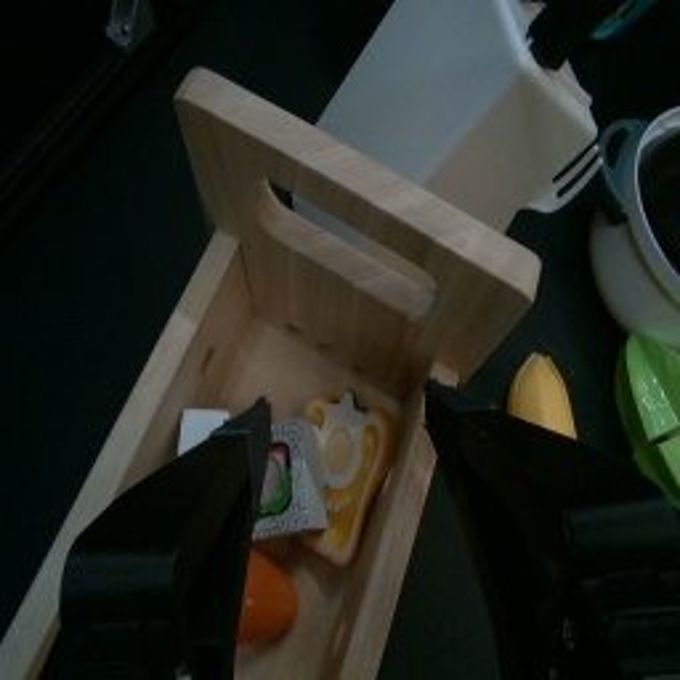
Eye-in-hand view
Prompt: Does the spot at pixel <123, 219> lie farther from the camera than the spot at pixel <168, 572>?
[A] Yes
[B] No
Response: A

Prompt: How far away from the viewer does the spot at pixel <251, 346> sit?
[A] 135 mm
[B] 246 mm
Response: B

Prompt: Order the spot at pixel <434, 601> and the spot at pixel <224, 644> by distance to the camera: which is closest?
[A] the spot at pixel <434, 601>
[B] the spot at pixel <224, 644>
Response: B

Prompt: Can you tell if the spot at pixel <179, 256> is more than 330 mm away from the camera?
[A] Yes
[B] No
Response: B

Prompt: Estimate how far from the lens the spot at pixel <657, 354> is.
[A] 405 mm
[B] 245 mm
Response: B

